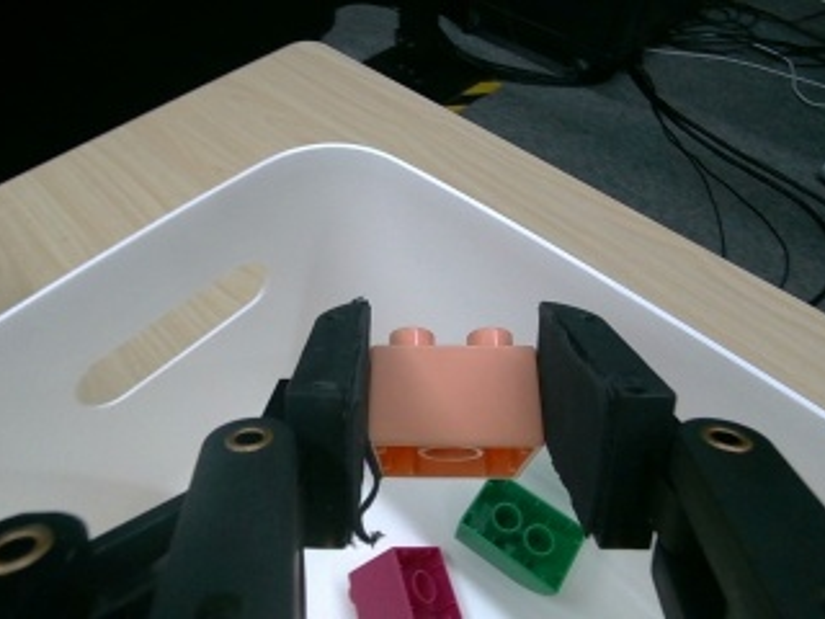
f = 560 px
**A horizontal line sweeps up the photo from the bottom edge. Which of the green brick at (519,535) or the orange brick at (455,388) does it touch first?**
The green brick

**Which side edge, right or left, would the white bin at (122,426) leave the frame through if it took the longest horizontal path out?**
Right

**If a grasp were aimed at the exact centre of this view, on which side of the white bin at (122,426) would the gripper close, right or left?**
Right

